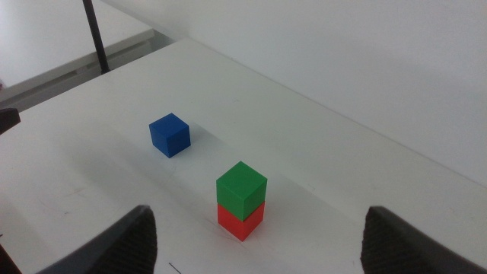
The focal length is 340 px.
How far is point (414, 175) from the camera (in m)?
0.625
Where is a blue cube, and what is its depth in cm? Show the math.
Location: (170, 129)
Edges: (161, 119), (180, 151)
Apparent size = √((180 − 161)² + (151 − 119)²) = 37 px
Real size ≈ 6.7 cm
Distance = focal length × real size ÷ apparent size = 340 × 6.7 ÷ 37 = 61.6 cm
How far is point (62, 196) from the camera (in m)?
0.550
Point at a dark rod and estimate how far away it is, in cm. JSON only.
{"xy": [103, 55], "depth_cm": 85.0}
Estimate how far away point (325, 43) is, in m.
0.677
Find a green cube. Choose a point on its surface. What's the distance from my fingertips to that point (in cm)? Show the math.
Where the fingertips would meet: pixel (259, 231), depth ≈ 11.9 cm
Green cube: pixel (240, 183), depth ≈ 45.9 cm
Forward = object depth − fingertip depth = 45.9 − 11.9 = 34.0 cm
Right of the fingertips ≈ -0.4 cm
Down from the fingertips ≈ 2.8 cm
Total distance = √(forward² + right² + down²) = √(34.0² + (-0.4)² + 2.8²) = 34.1 cm
